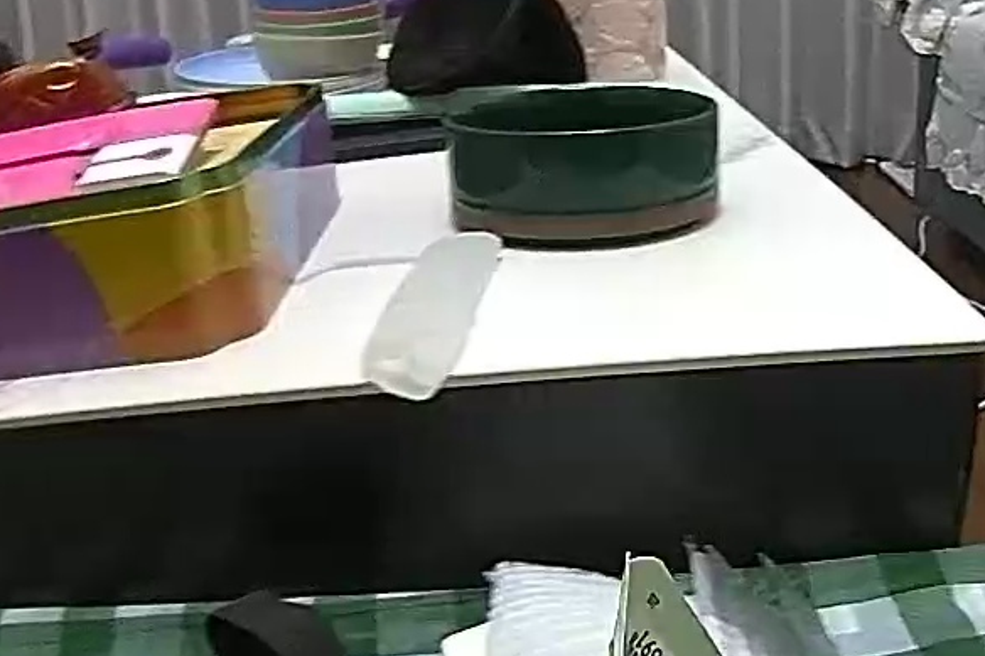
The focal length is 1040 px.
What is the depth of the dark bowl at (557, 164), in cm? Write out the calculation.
Actual span: about 13.3 cm
Opposite edges: (450, 169), (717, 160)
Span in pixels = sqrt((717 - 450)^2 + (169 - 160)^2) = 267 px
Depth = focal length * actual span / span in pixels = 1040 * 13.3 / 267 = 51.8 cm
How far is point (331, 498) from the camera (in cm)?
39.6
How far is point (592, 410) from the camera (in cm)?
38.7
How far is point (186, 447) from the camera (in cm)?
37.9
